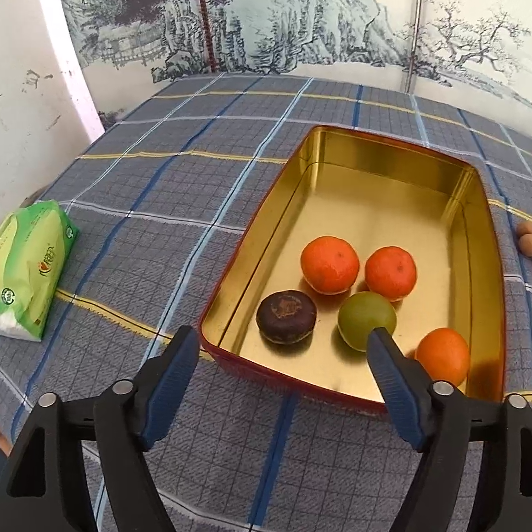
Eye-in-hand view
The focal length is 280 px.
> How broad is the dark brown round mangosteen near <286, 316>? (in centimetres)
Around 3.8 centimetres across.
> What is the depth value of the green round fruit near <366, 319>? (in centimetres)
Somewhere near 15.8 centimetres.
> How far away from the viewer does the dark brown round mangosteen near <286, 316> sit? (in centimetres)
Maybe 16.9 centimetres.
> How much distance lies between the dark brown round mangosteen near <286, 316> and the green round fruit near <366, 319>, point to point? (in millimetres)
Straight line: 48 millimetres.
